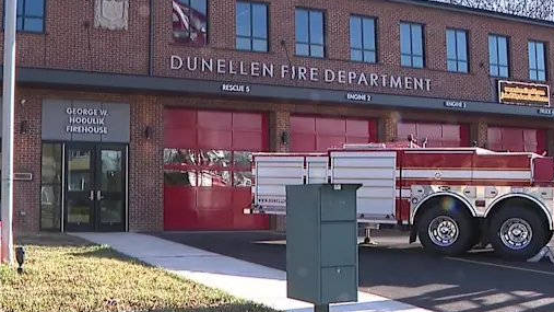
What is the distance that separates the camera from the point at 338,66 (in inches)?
914

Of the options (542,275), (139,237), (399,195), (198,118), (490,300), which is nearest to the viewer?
(490,300)

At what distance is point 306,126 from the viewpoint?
2304 cm

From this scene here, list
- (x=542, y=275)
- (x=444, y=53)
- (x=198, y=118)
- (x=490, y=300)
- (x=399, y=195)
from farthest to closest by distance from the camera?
1. (x=444, y=53)
2. (x=198, y=118)
3. (x=399, y=195)
4. (x=542, y=275)
5. (x=490, y=300)

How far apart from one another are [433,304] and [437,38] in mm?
17576

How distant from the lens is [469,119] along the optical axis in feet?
84.6

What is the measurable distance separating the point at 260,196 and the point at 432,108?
954cm

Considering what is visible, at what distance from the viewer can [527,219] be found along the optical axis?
1441 centimetres

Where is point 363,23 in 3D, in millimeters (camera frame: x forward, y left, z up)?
(24154, -2821, 4345)

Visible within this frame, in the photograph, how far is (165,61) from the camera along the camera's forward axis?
2060cm

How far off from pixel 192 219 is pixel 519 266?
10084mm

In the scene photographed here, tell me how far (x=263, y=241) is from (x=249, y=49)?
669 centimetres

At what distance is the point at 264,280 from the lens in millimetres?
10777

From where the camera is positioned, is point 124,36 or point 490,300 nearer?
point 490,300

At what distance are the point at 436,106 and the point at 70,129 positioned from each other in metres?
11.7

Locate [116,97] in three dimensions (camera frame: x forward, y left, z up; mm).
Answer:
(19984, 4461, 1608)

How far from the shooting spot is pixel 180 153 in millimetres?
20961

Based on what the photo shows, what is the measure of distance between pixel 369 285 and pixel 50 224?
1113 centimetres

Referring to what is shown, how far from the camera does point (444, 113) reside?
2508 centimetres

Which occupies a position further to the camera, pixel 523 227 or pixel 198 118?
pixel 198 118

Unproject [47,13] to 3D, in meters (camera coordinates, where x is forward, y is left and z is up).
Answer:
(19.23, 6.20, 3.84)

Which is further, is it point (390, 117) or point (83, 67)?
point (390, 117)

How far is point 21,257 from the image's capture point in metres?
10.2
